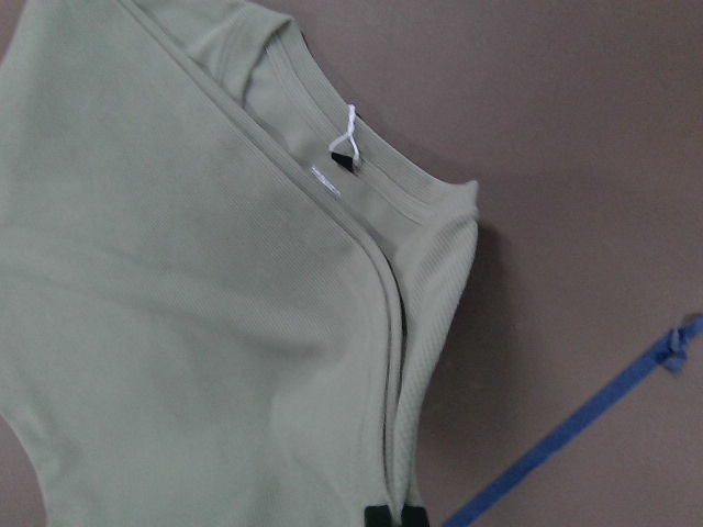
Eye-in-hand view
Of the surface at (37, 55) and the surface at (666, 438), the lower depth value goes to the surface at (666, 438).
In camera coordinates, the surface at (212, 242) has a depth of 0.337 m.
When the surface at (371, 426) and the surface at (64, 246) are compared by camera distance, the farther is the surface at (64, 246).
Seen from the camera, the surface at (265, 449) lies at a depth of 0.333 m.
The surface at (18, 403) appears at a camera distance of 0.392 m.
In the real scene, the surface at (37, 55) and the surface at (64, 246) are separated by 0.141 m, point to point.
